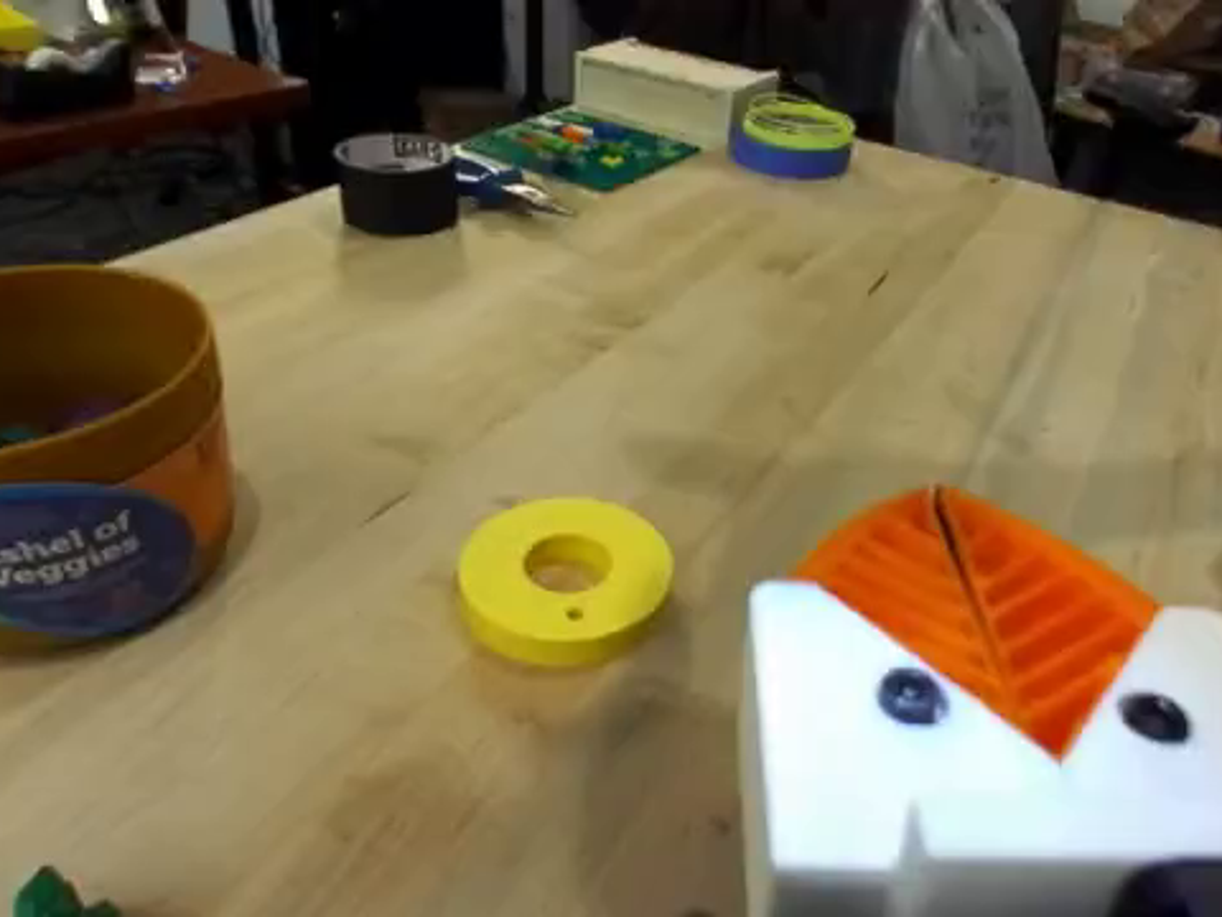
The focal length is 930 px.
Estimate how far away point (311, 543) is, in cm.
40.8
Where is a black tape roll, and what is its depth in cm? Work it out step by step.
Position in the image: (398, 187)
Edge pixels: (342, 185), (454, 185)
Size in pixels = 454 - 342 = 112 px
Real size ≈ 7.7 cm
Distance from the camera = focal length · real size / size in pixels = 930 · 7.7 / 112 = 63.9 cm
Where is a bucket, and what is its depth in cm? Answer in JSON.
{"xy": [54, 459], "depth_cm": 29.4}
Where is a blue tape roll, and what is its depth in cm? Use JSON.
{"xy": [790, 161], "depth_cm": 85.7}
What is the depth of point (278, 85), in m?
1.298
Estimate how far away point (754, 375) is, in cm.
56.2
